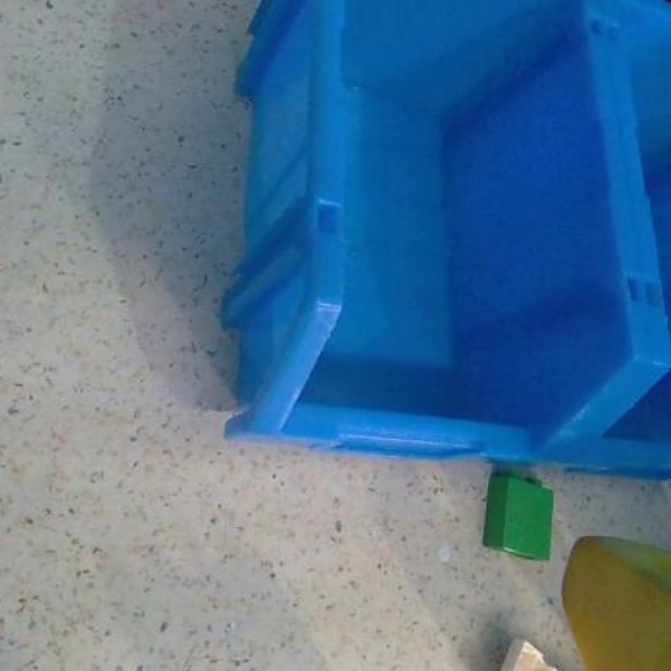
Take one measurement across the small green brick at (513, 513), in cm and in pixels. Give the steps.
Actual size ≈ 3.6 cm
Opposite edges: (486, 511), (552, 517)
Size in pixels = √((552 − 486)² + (517 − 511)²) = 66 px
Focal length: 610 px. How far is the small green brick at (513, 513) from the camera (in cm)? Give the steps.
Depth = focal length × actual size ÷ size in pixels = 610 × 3.6 ÷ 66 = 33.3 cm
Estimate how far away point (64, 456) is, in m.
0.262
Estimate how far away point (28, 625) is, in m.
0.241
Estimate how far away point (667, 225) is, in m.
0.392
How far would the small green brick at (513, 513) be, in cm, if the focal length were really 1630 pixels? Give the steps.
Depth = focal length × actual size ÷ size in pixels = 1630 × 3.6 ÷ 66 = 88.9 cm
